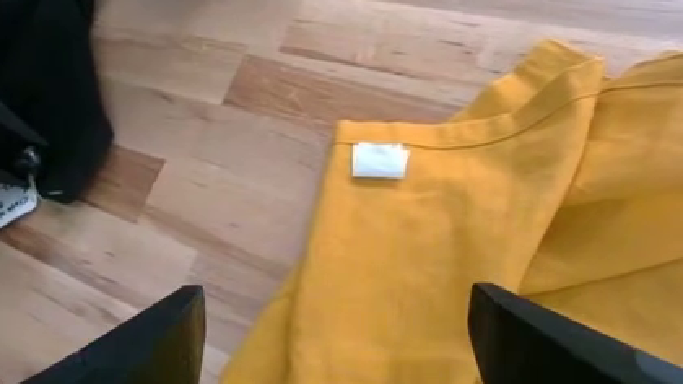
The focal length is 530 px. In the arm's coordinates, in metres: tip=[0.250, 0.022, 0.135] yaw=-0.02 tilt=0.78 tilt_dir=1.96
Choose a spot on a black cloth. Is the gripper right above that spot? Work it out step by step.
Black cloth: pixel (28, 41)
Spot straight below the gripper: (427, 356)
Offset right in the picture ≈ -0.271 m
Offset up in the picture ≈ 0.230 m
Picture right, in the arm's axes = (cos(yaw), sin(yaw)) = (cos(-0.02), sin(-0.02)) = (1.000, -0.020)
Picture up, in the arm's axes = (-sin(yaw), cos(yaw)) = (0.020, 1.000)
Move = offset right × picture right + offset up × picture up = -0.271 × (1.000, -0.020) + 0.230 × (0.020, 1.000) = (-0.266, 0.235) m
New position = tip + move = (0.250, 0.022) + (-0.266, 0.235) = (-0.016, 0.257) m
Distance to move = √((-0.266)² + 0.235²) = 0.355 m
Lined up (within 0.02 m)? 0.355 ≥ 0.02, so no
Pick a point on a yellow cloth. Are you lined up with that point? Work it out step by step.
Yellow cloth: pixel (599, 192)
Spot straight below the gripper: (427, 356)
Offset right in the picture ≈ 0.076 m
Offset up in the picture ≈ 0.064 m
Picture right, in the arm's axes = (cos(yaw), sin(yaw)) = (cos(-0.02), sin(-0.02)) = (1.000, -0.020)
Picture up, in the arm's axes = (-sin(yaw), cos(yaw)) = (0.020, 1.000)
Move = offset right × picture right + offset up × picture up = 0.076 × (1.000, -0.020) + 0.064 × (0.020, 1.000) = (0.077, 0.062) m
New position = tip + move = (0.250, 0.022) + (0.077, 0.062) = (0.327, 0.084) m
Distance to move = √(0.077² + 0.062²) = 0.099 m
Lined up (within 0.02 m)? 0.099 ≥ 0.02, so no
